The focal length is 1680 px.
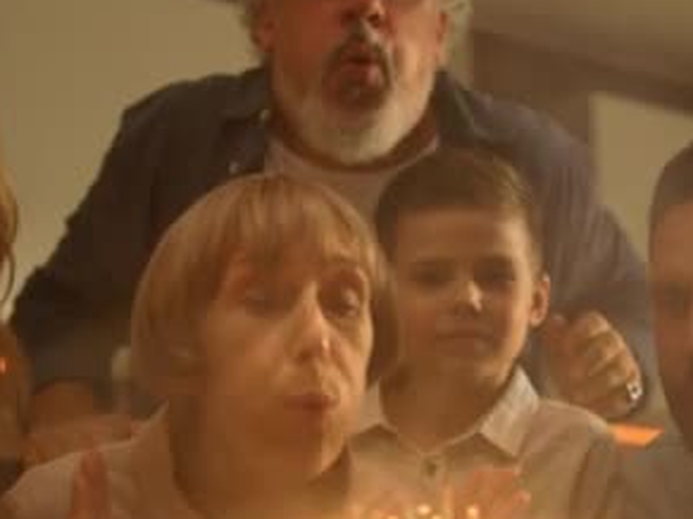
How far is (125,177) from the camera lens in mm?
1470

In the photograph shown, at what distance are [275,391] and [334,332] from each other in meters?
0.07

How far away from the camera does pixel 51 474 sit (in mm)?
1361

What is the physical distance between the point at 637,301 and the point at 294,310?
14.1 inches

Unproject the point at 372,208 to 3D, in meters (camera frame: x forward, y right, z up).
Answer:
(1.46, 0.02, 0.04)

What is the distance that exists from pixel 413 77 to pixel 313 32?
0.10 metres

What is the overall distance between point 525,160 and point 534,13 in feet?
0.52

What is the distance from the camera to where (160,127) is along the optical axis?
4.88ft

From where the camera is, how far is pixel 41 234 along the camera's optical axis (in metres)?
1.41

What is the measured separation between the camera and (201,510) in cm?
133

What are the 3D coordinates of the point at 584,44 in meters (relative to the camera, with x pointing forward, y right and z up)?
(1.64, 0.23, 0.21)

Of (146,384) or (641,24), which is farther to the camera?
(641,24)

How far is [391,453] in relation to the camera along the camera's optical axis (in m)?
1.40

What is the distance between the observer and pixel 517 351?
1.49m

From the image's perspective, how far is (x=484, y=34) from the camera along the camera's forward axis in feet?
5.21

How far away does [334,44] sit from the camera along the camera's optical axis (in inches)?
59.5

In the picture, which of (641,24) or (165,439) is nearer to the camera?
(165,439)

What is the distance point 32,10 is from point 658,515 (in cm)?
71

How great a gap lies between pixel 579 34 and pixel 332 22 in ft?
0.87

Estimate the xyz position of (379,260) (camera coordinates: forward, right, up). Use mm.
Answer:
(1433, 28, -1)
